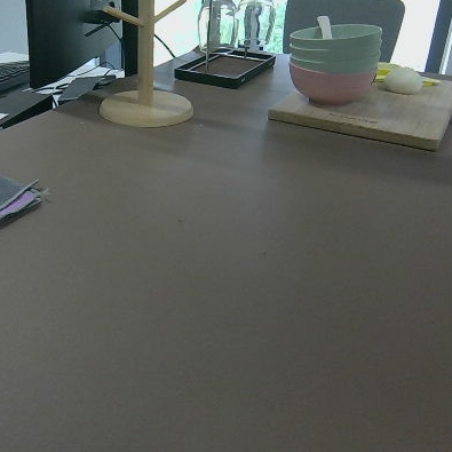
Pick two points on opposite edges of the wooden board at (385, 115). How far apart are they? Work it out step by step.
Real size ≈ 26.1 cm
Endpoints: (269, 115), (450, 115)
Size in pixels = 450 − 269 = 181 px
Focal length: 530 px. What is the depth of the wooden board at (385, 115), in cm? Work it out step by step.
Distance from the camera = focal length × real size ÷ size in pixels = 530 × 26.1 ÷ 181 = 76.4 cm
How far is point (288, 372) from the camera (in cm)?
35.8
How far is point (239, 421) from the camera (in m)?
0.324
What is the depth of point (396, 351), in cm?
37.6
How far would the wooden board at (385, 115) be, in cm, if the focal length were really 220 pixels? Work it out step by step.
Distance from the camera = focal length × real size ÷ size in pixels = 220 × 26.1 ÷ 181 = 31.7 cm
